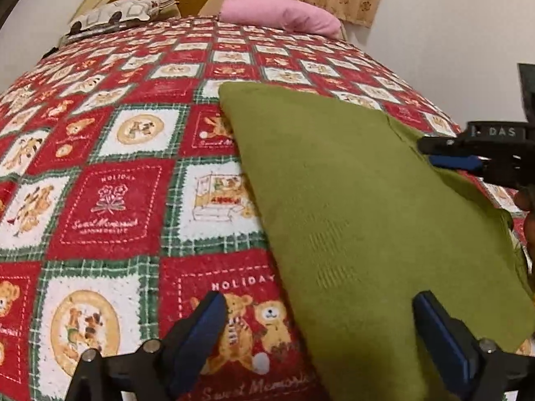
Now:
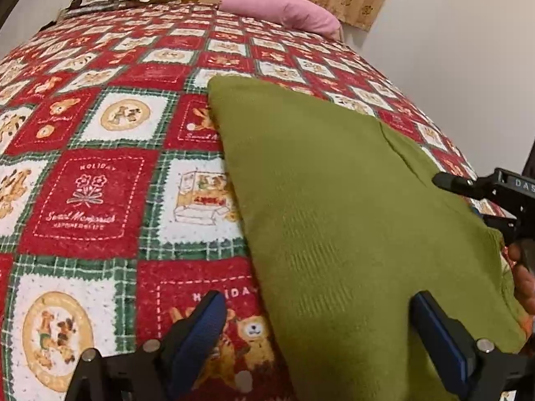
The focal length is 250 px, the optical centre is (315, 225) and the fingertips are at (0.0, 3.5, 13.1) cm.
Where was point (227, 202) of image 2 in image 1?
[242, 201]
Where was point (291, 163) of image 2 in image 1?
[299, 158]
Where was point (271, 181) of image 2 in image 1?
[281, 176]
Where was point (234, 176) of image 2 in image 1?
[250, 176]
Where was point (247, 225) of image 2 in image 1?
[263, 220]
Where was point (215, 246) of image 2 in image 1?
[232, 240]
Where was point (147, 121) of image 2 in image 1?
[161, 133]
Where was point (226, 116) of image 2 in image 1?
[237, 122]
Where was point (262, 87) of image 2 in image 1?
[268, 92]
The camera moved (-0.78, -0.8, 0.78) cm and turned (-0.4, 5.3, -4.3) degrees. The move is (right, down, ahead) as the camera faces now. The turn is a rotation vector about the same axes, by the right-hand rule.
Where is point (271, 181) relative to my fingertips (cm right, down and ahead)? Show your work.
Match in image 1: (281, 176)
Lens distortion: small
Corrected for the turn = (281, 176) rotated by (0.4, -5.3, 4.3) degrees = (261, 170)
Disparity in y = 170 − 181 = -11 px
Pixels from centre = 170 − 225 = -55 px
Depth = (focal length × move down − pixels from centre × move ahead) / disparity = (250 × (-0.8) − (-55) × 0.78) / (-11) = (-200 − (-42.9)) / (-11) = -157.1 / (-11) = 14.3 cm
Right of the camera = (x − centre x) × depth / focal length = (271 − 315) × 14.3 / 250 = -2.5 cm
Down from the camera = (y − centre y) × depth / focal length = (181 − 225) × 14.3 / 250 = -2.5 cm
From the fingertips = (right, down, depth) − fingertips = (-2.5, -2.5, 14.3) − (0.0, 3.5, 13.1) = (-2.5, -6.0, 1.2) cm
Between the fingers? no
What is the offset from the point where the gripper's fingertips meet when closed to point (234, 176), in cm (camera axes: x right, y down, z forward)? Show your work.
Match in image 1: (250, 176)
Lens distortion: too large to triangulate
Depth ≈ 15.2 cm
Right of the camera ≈ -5.2 cm
Down from the camera ≈ -3.1 cm
From the fingertips = (right, down, depth) − fingertips = (-5.2, -3.1, 15.2) − (0.0, 3.5, 13.1) = (-5.2, -6.6, 2.1) cm
Between the fingers? no
